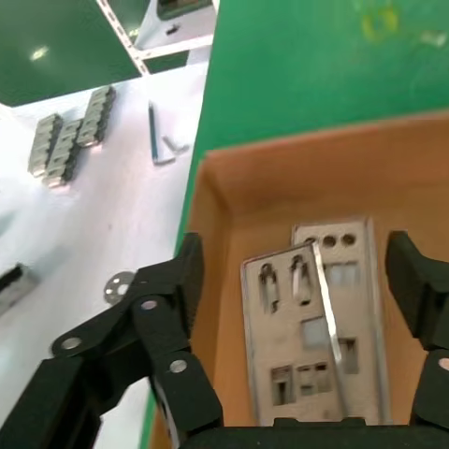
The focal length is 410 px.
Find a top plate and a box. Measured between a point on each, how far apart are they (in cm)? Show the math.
Top plate: pixel (295, 327), depth ≈ 21.5 cm
Box: pixel (394, 159), depth ≈ 23.5 cm
Difference in the image plane ≈ 11.0 cm
Depth difference = 23.5 - 21.5 = 2.0 cm
Straight-line distance = √(difference in the image plane² + depth difference²) = √(11.0² + 2.0²) = 11.2 cm
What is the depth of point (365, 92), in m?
0.316
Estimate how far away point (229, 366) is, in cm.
22.9
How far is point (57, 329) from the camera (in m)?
0.417
